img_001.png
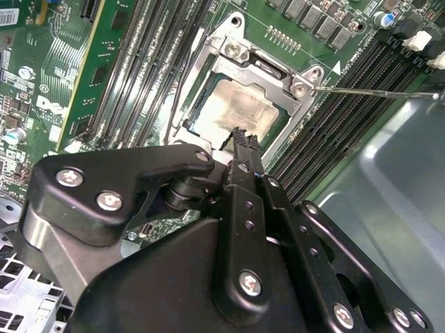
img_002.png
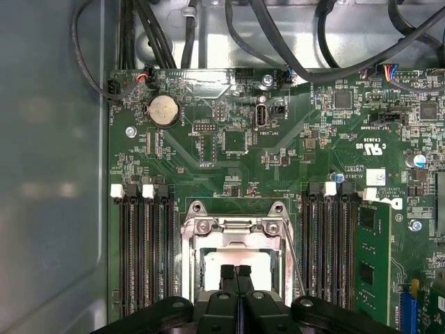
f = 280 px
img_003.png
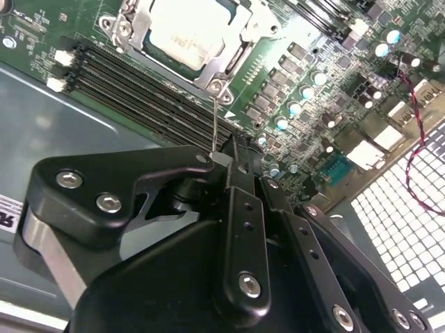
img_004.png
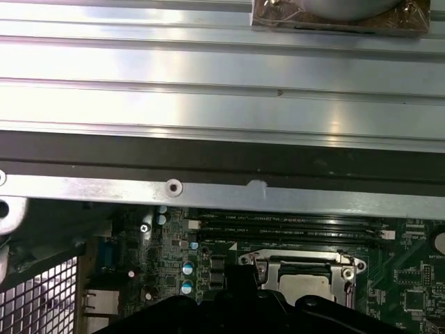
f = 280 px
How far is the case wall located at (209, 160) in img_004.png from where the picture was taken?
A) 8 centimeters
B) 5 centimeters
A)
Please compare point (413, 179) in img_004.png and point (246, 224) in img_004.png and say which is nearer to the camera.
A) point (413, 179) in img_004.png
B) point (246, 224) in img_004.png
A)
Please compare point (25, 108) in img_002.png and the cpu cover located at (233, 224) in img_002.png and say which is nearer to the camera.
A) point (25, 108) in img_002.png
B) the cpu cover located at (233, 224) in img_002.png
A)
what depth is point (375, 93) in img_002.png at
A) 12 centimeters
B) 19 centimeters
B)
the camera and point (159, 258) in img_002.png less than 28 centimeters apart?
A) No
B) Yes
B)
